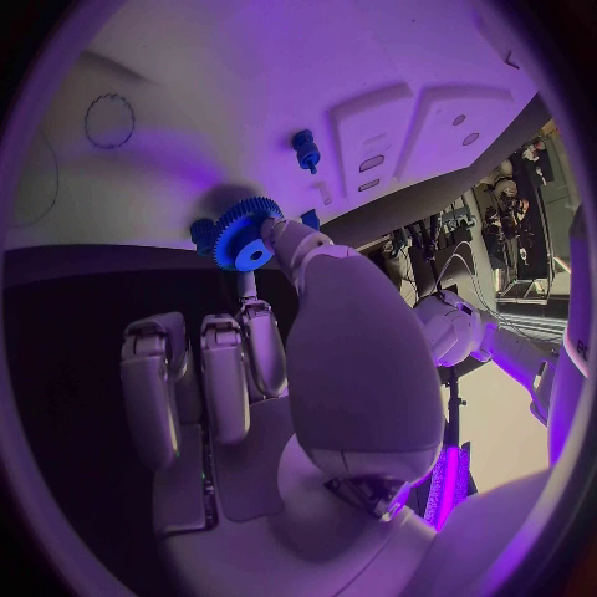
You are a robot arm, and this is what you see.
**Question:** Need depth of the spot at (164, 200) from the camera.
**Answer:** It's about 8.8cm away.

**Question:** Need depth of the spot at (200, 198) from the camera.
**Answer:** It's about 10.5cm away.

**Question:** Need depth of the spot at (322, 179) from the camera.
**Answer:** It's about 14.1cm away.

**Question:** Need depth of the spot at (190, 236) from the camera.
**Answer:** It's about 14.5cm away.

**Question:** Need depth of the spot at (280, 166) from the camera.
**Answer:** It's about 10.9cm away.

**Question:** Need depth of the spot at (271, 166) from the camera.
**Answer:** It's about 10.6cm away.

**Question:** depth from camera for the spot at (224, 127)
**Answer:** 6.5cm or so.

